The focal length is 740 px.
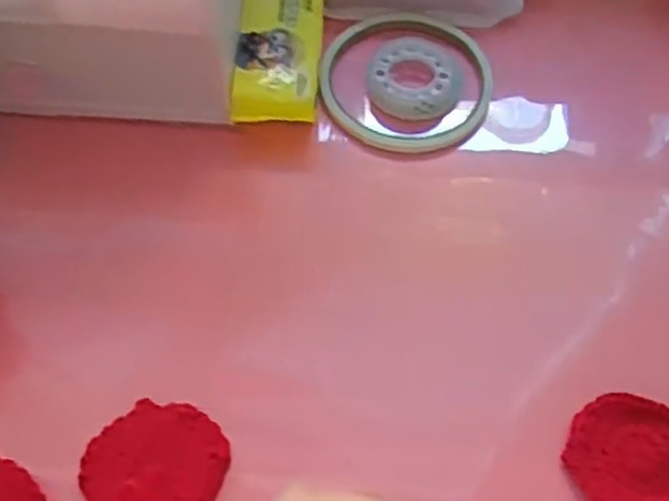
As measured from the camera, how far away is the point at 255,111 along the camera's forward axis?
14.17 inches

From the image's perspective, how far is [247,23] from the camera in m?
0.381

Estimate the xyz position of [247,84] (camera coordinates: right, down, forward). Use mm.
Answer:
(-41, -79, 357)

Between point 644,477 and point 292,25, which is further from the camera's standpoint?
point 292,25

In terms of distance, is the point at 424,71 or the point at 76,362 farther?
the point at 76,362

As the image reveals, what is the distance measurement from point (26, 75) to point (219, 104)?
0.097 metres

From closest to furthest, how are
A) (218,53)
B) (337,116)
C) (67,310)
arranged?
1. (218,53)
2. (337,116)
3. (67,310)

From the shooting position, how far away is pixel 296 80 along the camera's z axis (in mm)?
360

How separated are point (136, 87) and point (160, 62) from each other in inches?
1.16

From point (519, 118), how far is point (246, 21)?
0.422 m

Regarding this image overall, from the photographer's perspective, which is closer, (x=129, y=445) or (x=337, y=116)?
(x=129, y=445)

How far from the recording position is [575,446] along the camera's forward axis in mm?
289

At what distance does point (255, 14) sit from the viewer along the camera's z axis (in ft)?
1.264

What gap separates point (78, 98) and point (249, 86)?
9.8cm

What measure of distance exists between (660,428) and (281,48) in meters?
0.247

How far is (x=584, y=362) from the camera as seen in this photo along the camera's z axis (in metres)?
0.891

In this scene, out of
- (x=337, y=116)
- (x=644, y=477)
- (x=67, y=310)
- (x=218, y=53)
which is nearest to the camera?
(x=644, y=477)

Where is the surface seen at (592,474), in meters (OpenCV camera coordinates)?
(0.101, 0.088, 0.283)

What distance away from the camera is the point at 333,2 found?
0.401 metres

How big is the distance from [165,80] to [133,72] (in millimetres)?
17

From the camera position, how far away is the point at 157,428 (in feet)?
0.947

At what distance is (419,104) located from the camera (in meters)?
0.369

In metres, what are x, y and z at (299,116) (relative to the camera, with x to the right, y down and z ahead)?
(-0.017, -0.066, 0.363)
